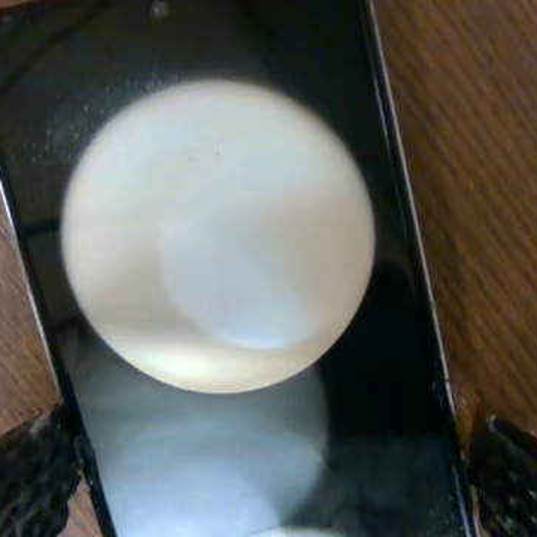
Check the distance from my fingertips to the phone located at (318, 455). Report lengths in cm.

1.1

